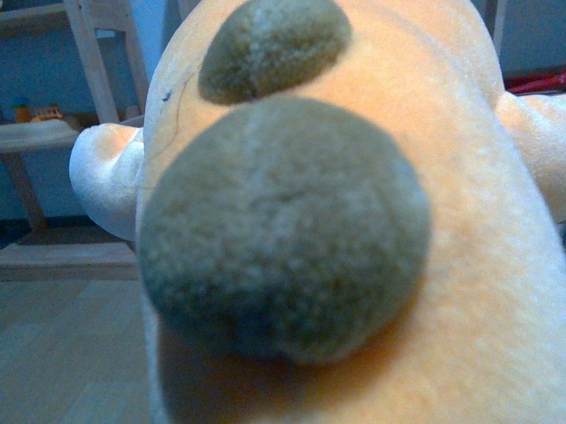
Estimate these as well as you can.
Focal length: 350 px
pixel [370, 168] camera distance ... 5.8 centimetres.
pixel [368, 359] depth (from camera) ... 6.0 centimetres.
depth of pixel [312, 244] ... 5.5 centimetres.
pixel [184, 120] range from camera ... 7.1 centimetres.
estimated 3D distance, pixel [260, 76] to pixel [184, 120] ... 1.9 centimetres.
